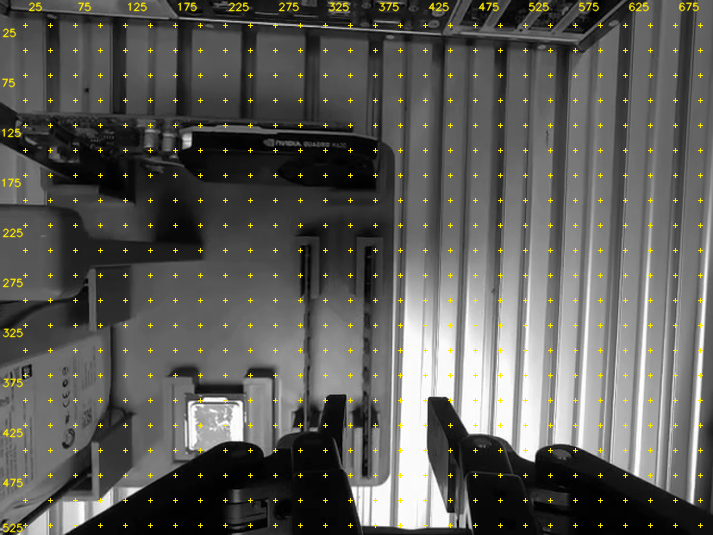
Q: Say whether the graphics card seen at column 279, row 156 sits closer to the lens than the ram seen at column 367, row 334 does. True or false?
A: true
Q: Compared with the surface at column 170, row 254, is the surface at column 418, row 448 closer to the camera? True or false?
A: false
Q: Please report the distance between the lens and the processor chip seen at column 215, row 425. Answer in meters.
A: approximately 0.261m
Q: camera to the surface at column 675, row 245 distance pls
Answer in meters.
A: approximately 0.284m
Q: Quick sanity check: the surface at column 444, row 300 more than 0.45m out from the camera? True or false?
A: false
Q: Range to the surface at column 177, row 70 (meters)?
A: approximately 0.266m
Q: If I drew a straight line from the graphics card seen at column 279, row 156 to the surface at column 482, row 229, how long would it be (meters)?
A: approximately 0.140m
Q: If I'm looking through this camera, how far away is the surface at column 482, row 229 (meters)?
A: approximately 0.277m
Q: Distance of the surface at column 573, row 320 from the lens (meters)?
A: approximately 0.283m
